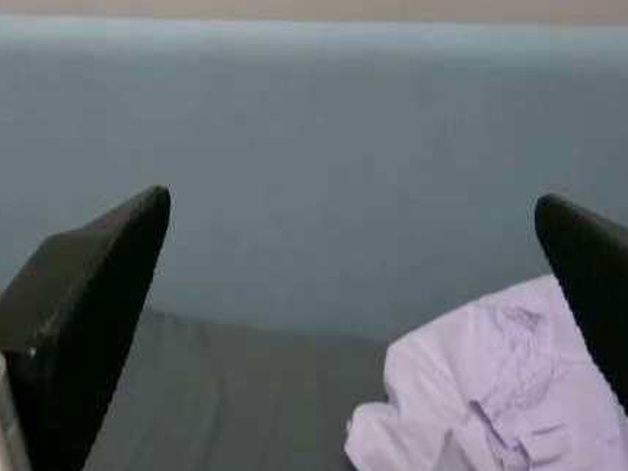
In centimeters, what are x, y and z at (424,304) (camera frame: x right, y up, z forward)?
(17.8, -8.2, 76.7)

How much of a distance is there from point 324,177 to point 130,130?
32.8cm

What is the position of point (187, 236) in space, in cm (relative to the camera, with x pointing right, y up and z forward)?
(-21.4, -0.1, 80.2)

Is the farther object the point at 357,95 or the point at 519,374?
the point at 357,95

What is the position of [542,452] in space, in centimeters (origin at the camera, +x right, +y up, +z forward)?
(20.6, -14.6, 43.1)

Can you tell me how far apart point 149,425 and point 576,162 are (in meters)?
0.64

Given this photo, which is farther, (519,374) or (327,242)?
(327,242)

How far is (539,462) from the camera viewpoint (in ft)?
1.40

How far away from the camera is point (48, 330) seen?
0.260 feet

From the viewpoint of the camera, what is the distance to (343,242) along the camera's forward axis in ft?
2.51

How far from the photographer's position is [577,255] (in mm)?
112

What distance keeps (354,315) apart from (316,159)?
0.667ft

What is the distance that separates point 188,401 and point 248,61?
0.39 m

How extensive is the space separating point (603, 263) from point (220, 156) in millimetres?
705

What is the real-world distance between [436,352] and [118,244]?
50.0 centimetres

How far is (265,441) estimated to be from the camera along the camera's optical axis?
0.52m

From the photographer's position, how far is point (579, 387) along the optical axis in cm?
46.6

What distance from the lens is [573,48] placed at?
67.8 cm

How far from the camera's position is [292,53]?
2.383ft

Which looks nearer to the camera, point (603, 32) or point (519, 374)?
point (519, 374)

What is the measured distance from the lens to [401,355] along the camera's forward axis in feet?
1.81
